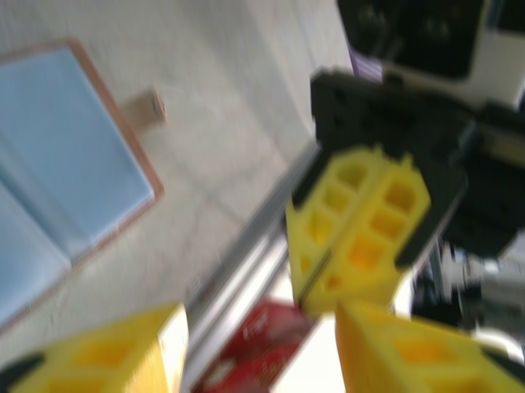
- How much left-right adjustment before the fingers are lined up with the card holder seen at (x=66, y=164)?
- 0.100 meters to the left.
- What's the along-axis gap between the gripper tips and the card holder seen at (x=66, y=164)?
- Around 0.088 meters.
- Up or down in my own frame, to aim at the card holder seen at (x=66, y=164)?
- Up.
